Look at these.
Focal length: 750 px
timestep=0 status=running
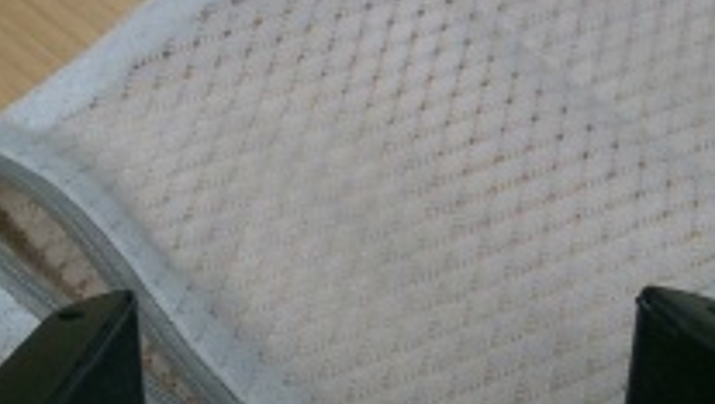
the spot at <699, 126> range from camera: 6.8 inches
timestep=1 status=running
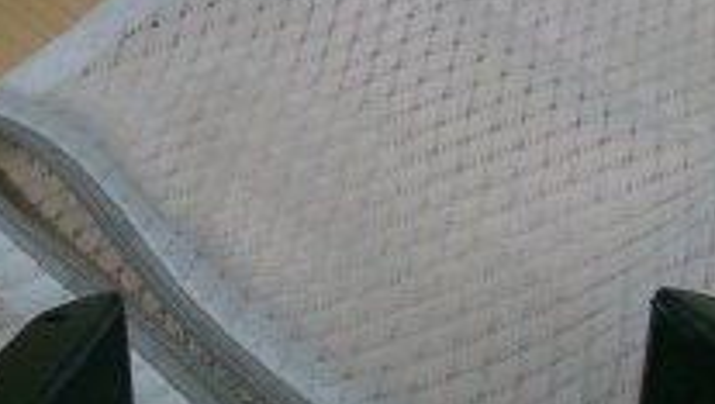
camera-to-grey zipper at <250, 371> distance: 5.5 inches
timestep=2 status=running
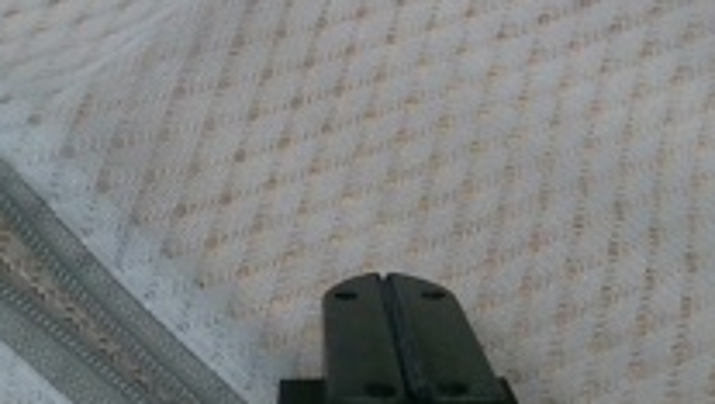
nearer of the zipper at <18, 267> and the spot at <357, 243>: The zipper at <18, 267>
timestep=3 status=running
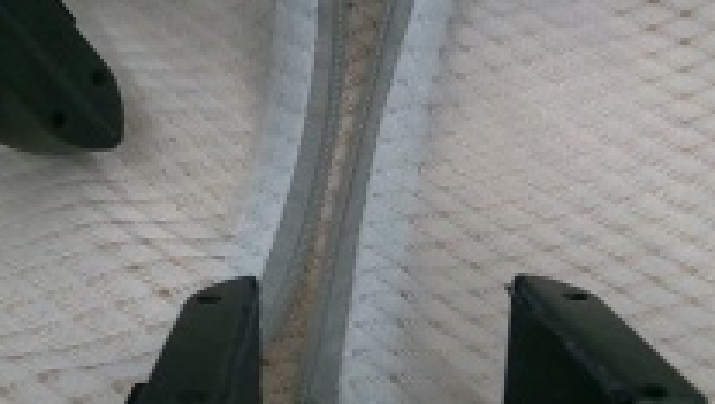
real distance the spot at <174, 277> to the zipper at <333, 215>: 1.3 inches
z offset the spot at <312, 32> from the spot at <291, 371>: 1.3 inches
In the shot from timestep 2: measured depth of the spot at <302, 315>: 5.0 inches
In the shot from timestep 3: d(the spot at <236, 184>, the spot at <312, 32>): 1.5 inches
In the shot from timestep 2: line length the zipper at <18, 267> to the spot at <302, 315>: 1.9 inches
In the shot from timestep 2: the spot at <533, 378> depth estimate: 5.5 inches
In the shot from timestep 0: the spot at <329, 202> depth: 6.3 inches
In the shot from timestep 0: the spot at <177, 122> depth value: 6.7 inches
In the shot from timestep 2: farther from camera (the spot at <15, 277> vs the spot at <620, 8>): The spot at <620, 8>
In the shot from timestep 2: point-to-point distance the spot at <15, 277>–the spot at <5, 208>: 0.6 inches
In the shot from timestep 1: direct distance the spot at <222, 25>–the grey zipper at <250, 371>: 3.6 inches
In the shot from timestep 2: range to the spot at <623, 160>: 6.4 inches
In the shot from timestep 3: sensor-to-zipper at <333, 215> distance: 5.7 inches
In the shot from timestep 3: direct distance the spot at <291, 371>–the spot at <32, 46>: 2.8 inches
